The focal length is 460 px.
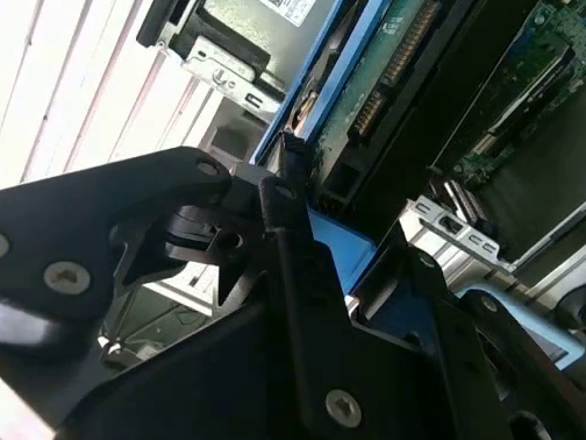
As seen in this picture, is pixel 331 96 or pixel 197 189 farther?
pixel 331 96

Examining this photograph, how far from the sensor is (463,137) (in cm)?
42.7

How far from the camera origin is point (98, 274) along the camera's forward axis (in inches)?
2.84

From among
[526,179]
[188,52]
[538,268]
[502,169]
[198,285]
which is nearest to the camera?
[188,52]

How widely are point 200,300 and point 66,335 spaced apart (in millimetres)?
600

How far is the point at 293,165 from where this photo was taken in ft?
0.455

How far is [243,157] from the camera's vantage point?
48.3 cm

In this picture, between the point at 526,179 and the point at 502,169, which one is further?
the point at 502,169

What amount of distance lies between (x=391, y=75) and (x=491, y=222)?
1.180 feet

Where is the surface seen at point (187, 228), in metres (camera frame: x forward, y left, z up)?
(0.108, 0.024, -0.002)

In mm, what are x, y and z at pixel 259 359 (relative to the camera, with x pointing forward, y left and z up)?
(76, 5, -23)

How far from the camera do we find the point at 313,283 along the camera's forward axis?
86mm

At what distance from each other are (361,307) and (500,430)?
2.22 inches

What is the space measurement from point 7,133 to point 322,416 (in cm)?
57.7

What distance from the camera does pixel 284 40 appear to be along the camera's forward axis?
0.299 meters

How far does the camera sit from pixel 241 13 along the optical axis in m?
0.291

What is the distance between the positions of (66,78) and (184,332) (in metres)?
1.516

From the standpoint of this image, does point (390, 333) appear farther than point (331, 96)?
No

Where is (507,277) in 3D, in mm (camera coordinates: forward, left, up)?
(601, -282, -76)

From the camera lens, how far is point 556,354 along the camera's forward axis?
2.080 feet

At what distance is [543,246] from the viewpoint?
36.6 centimetres

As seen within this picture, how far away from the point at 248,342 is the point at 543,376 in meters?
0.068

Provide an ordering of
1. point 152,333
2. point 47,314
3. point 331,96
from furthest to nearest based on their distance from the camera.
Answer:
1. point 152,333
2. point 331,96
3. point 47,314
